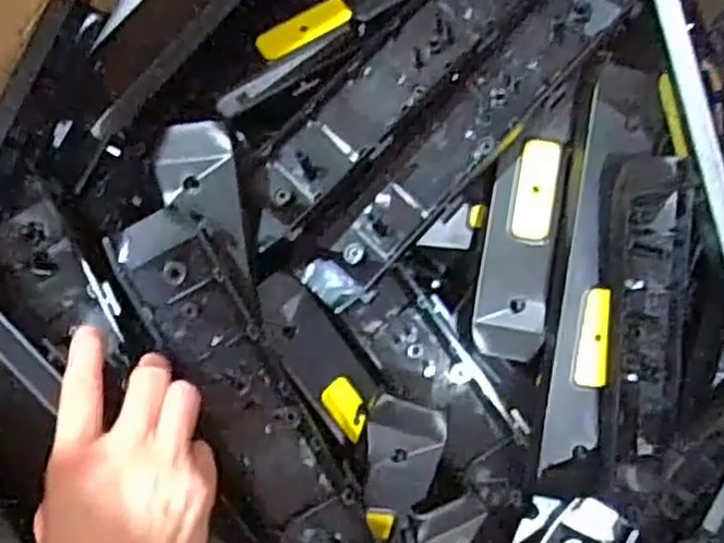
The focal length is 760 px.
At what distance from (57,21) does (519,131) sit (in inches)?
10.98

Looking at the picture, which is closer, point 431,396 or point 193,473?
point 193,473

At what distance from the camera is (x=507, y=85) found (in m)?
0.483

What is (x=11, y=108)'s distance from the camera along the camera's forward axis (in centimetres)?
43.0

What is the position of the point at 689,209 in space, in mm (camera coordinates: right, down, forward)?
(199, -37, 464)

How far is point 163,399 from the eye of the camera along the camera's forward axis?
378mm

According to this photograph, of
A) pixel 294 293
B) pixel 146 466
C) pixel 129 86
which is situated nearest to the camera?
pixel 146 466

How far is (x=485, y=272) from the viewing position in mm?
484

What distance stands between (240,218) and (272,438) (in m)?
0.129

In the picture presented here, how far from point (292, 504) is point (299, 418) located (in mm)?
50

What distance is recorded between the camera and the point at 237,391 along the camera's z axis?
0.435 m

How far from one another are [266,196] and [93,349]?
14.0cm

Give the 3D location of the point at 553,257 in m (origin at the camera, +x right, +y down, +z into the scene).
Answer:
(0.121, -0.008, 0.482)

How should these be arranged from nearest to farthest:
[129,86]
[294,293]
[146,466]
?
[146,466] < [129,86] < [294,293]

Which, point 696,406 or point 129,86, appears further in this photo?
point 696,406

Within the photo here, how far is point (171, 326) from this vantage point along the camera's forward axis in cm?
42.6

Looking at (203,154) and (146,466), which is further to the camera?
(203,154)

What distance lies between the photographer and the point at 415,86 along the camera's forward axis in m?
0.471

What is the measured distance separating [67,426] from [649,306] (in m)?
0.350

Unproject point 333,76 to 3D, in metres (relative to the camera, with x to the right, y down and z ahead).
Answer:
(-0.018, -0.120, 0.474)

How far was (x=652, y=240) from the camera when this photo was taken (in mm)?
476

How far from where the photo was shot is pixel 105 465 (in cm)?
35.4

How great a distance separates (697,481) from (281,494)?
0.917 feet
